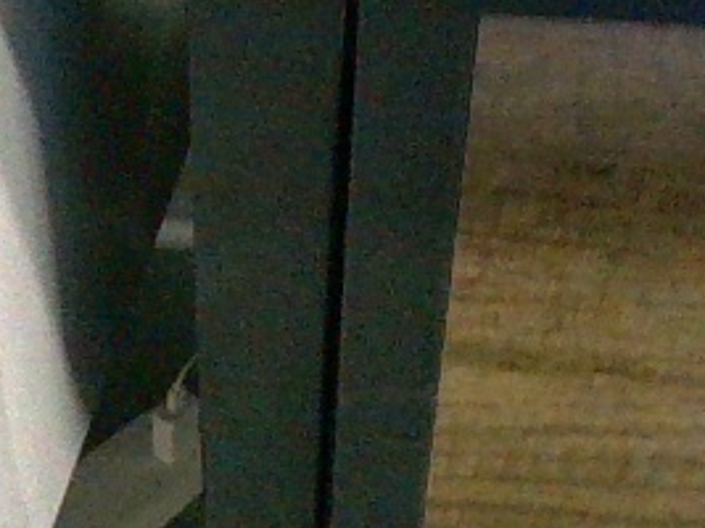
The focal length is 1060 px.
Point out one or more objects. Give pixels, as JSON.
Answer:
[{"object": "shelf", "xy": [278, 260]}]

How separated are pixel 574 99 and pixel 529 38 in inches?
0.80

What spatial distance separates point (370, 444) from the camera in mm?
305

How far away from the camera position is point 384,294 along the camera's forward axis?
0.272 meters

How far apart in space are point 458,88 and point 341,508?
0.467 feet

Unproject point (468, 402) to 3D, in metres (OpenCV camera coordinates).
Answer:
(0.033, 0.039, 0.302)

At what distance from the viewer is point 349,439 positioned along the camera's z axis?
0.303 m

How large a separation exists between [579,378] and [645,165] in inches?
2.70

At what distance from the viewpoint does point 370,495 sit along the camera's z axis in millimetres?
316

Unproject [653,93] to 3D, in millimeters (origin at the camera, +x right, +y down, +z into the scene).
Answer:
(69, -40, 246)

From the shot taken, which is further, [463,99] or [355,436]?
[355,436]

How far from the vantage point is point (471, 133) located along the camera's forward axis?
0.250m

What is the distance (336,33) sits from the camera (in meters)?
0.229

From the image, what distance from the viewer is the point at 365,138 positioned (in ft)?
0.802

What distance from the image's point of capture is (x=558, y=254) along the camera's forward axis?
27.3 centimetres

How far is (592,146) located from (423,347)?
0.070m
